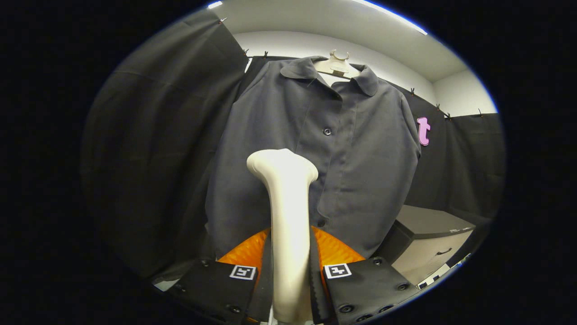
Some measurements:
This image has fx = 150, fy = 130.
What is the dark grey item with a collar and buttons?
It is a dark grey button-up shirt.

Estimate the distance from the camera to the shirt at (x=356, y=149). Measure in inches.
10.9 inches.

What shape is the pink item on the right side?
It is shaped like a lowercase letter t.

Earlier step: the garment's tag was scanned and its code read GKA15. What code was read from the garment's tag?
GKA15

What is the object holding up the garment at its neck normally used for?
It is a hanger, normally used for hanging up clothes.

